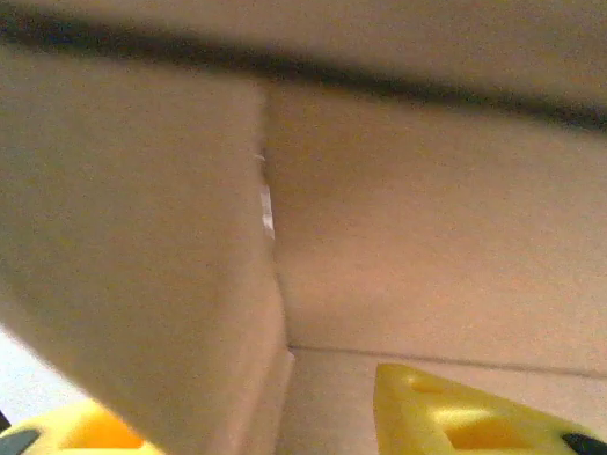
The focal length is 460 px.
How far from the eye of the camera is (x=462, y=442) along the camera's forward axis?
0.242 ft

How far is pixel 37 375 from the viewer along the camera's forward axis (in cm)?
15.5

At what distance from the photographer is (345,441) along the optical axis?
0.136 m

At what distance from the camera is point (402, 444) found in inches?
2.70

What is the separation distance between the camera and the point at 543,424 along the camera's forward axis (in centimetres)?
6.7

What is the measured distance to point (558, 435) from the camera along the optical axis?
0.064 m

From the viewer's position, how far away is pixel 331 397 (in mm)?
138

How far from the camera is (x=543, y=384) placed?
14.1 cm

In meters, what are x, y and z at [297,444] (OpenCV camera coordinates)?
(-0.002, 0.063, 0.134)

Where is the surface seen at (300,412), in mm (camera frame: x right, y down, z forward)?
(-1, 55, 137)

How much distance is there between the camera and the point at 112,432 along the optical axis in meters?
0.070

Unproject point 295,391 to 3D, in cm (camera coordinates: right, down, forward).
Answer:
(-0.2, 4.9, 13.9)
